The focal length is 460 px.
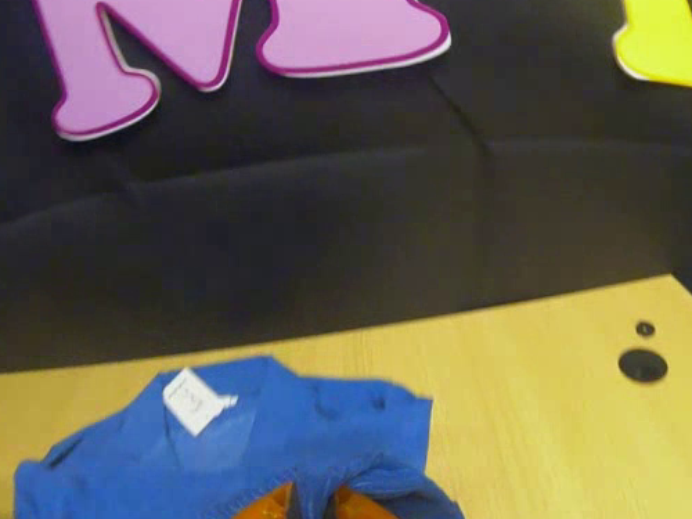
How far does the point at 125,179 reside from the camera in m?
0.398

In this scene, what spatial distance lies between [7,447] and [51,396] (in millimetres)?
111

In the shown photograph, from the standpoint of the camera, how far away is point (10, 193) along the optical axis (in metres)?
0.383

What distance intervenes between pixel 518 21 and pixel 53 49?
427 mm

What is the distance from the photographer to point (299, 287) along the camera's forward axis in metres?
0.495

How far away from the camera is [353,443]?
1.186 ft

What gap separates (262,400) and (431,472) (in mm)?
190

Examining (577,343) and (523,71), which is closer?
(523,71)

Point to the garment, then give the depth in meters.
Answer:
(129, 487), 0.329 meters

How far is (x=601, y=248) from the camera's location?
0.490 metres

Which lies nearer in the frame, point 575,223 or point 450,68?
point 450,68

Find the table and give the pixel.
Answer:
(627, 496)

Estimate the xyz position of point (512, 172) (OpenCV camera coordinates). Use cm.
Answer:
(17.2, -10.4, 42.9)

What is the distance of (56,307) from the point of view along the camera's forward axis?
18.94 inches

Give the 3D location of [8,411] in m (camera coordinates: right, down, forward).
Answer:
(-0.485, 0.237, 0.471)

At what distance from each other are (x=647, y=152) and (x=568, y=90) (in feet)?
0.460

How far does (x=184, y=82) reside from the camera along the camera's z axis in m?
0.352

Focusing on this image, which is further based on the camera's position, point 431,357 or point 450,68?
point 431,357

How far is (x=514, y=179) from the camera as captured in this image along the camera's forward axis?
43.4cm
